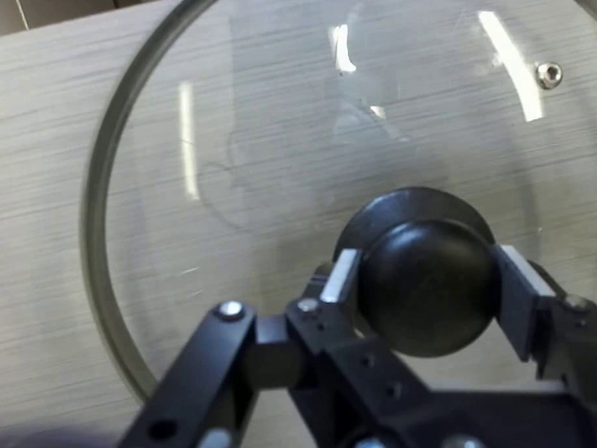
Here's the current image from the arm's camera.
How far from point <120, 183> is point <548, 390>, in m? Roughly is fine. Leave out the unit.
0.21
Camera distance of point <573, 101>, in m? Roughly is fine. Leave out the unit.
0.23
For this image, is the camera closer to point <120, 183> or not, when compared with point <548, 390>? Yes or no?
No
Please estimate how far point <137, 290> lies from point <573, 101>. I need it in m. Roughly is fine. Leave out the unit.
0.24
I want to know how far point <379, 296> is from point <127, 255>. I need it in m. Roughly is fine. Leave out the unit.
0.15
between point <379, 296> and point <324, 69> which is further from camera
point <324, 69>
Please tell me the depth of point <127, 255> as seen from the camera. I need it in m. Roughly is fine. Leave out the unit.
0.25
